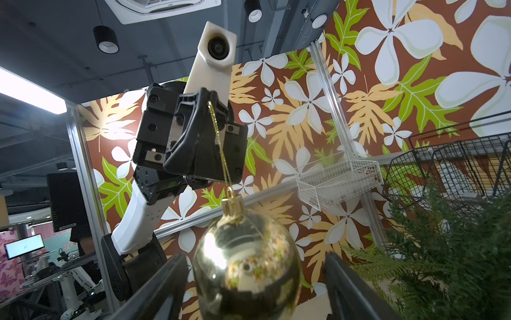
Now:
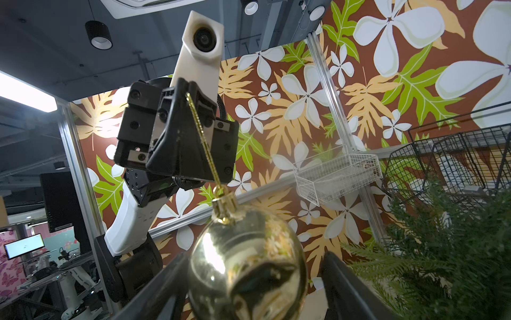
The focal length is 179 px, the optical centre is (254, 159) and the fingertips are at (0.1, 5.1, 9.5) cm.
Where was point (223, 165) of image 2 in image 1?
[234, 166]
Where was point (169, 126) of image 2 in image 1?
[190, 130]
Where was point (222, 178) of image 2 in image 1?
[233, 179]
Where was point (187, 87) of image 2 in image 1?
[209, 96]
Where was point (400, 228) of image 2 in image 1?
[399, 232]
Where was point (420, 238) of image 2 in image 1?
[419, 242]
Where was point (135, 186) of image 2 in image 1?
[144, 184]
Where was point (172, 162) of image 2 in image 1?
[188, 162]
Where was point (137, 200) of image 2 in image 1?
[147, 198]
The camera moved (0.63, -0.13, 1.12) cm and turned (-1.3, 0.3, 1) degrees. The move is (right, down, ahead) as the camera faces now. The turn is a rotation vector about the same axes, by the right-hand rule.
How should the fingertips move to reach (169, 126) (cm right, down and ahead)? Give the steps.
Same point in image 1: (190, 130)
Lens distortion: small
With the camera's turn undone = (190, 130) rotated by (1.3, -0.3, -1) degrees = (188, 127)
Parallax in x = 188 - 169 = 19 px
Pixels from centre = 188 - 254 = -66 px
Depth = (focal length × move right - pixels from centre × move ahead) / parallax = (179 × 0.63 - (-66) × 1.12) / 19 = (112.77 - (-73.92)) / 19 = 186.69 / 19 = 9.8 cm
Right of the camera = (x - centre x) × depth / focal length = (169 - 254) × 9.8 / 179 = -4.7 cm
Down from the camera = (y - centre y) × depth / focal length = (126 - 159) × 9.8 / 179 = -1.8 cm
Offset = (right, down, depth) - fingertips = (-4.7, -1.8, 9.8) - (0.1, 5.1, 9.5) = (-4.8, -6.9, 0.3) cm
If I closed now, would that point be between the fingertips? no
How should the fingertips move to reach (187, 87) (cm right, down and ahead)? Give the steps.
Same point in image 1: (209, 96)
Lens distortion: small
With the camera's turn undone = (209, 96) rotated by (1.3, -0.3, -1) degrees = (206, 92)
Parallax in x = 206 - 187 = 19 px
Pixels from centre = 206 - 254 = -48 px
Depth = (focal length × move right - pixels from centre × move ahead) / parallax = (179 × 0.63 - (-48) × 1.12) / 19 = (112.77 - (-53.76)) / 19 = 166.53 / 19 = 8.8 cm
Right of the camera ≈ -3.3 cm
Down from the camera ≈ -3.3 cm
Offset = (right, down, depth) - fingertips = (-3.3, -3.3, 8.8) - (0.1, 5.1, 9.5) = (-3.4, -8.4, -0.7) cm
If I closed now, would that point be between the fingertips? no
